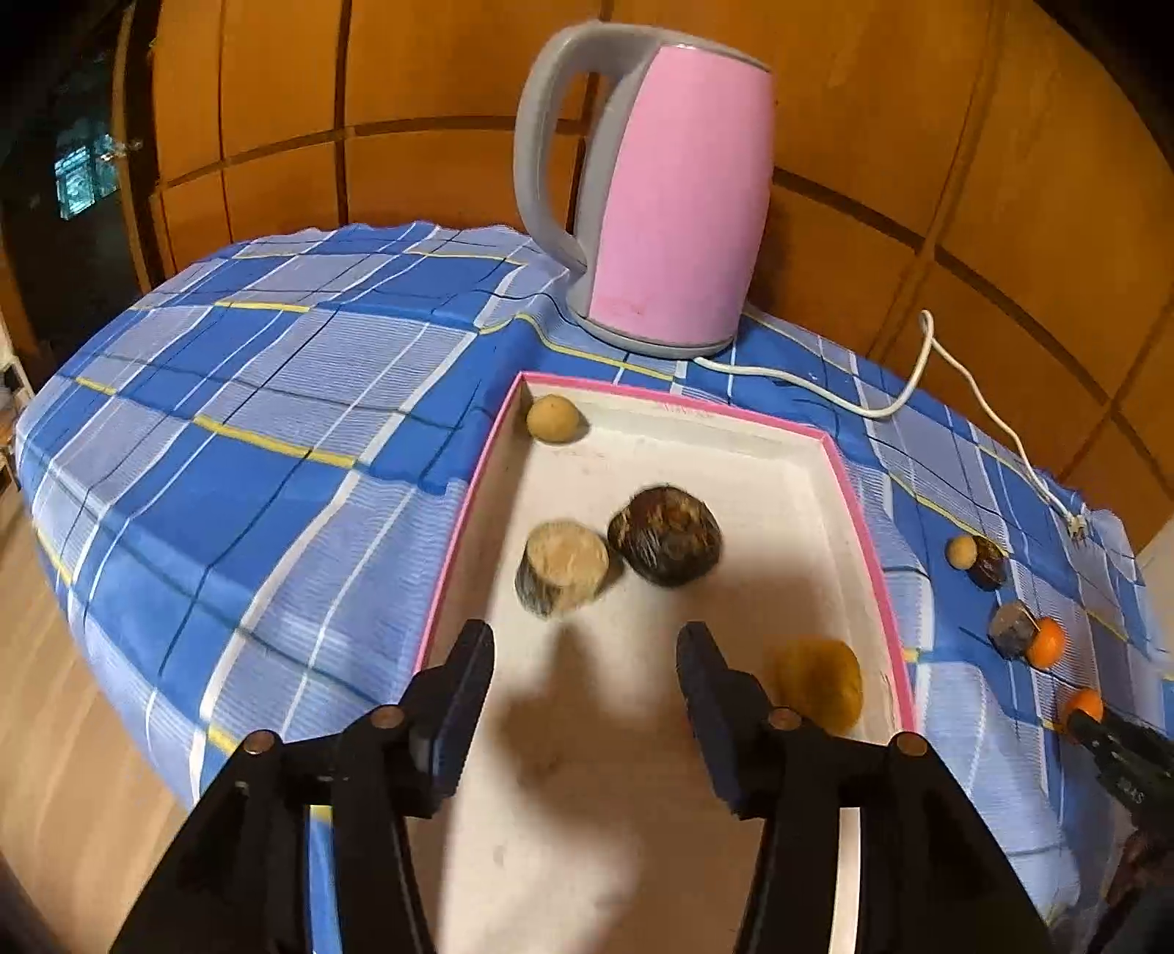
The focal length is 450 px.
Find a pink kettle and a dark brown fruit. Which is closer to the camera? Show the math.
Pink kettle: at (674, 187), depth ≈ 22.7 cm
Dark brown fruit: at (670, 538), depth ≈ 18.6 cm
Depths: 18.6 < 22.7
Answer: dark brown fruit
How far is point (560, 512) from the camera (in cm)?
21.8
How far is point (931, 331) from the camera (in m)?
0.276
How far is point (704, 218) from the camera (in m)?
0.243
